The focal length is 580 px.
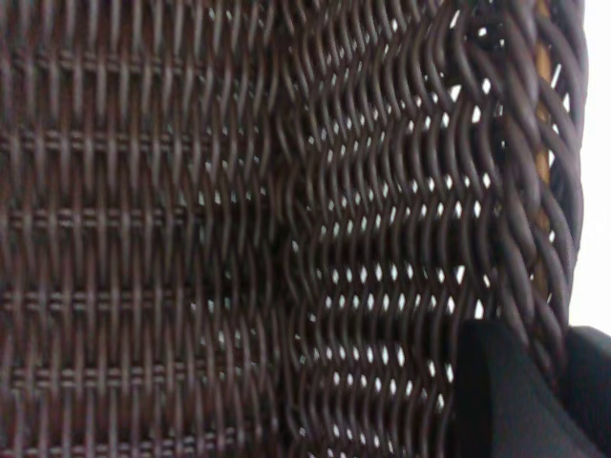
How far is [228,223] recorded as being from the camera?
0.777ft

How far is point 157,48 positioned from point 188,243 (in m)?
0.078

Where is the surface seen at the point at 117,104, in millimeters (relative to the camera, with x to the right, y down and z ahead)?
(-75, -51, 229)

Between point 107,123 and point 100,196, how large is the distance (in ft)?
0.093

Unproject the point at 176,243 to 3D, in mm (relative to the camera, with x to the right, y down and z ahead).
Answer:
(-54, 3, 232)

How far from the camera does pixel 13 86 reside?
21.9 centimetres

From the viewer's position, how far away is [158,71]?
23.1 cm

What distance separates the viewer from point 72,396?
0.722 ft

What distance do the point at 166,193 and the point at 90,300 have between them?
0.164 ft

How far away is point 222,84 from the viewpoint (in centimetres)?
23.8

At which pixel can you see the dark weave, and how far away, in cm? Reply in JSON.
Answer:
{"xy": [192, 239], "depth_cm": 23.3}

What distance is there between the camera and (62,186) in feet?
0.733

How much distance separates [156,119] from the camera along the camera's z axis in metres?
0.232

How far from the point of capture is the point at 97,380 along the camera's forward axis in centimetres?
22.3

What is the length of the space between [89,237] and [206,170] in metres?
0.052
